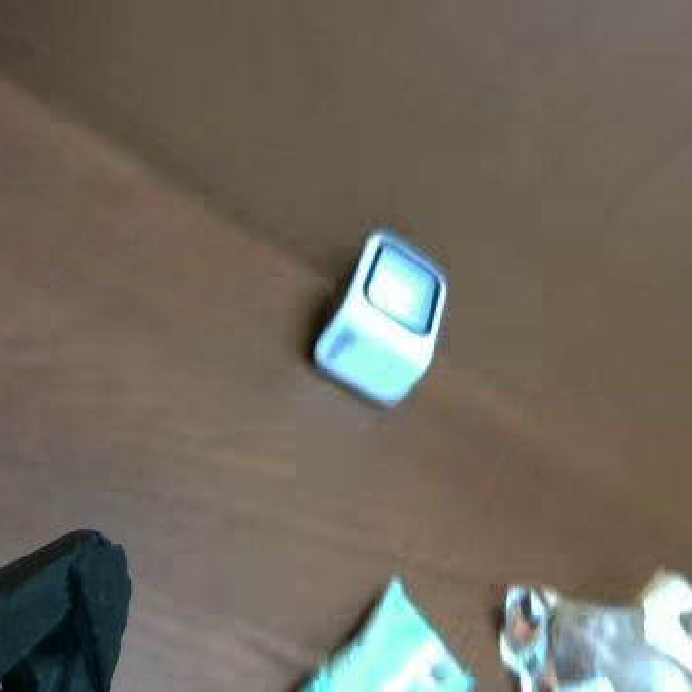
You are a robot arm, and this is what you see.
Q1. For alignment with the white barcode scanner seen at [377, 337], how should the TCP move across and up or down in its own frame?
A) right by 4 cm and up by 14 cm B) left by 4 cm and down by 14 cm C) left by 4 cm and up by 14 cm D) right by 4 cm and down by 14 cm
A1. B)

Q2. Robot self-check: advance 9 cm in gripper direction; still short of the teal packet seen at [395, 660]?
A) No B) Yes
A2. B)

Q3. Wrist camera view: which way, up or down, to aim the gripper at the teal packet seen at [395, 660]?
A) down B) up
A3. A)

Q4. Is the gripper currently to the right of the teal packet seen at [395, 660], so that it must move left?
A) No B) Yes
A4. B)

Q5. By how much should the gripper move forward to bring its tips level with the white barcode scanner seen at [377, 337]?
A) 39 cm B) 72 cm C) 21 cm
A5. A)

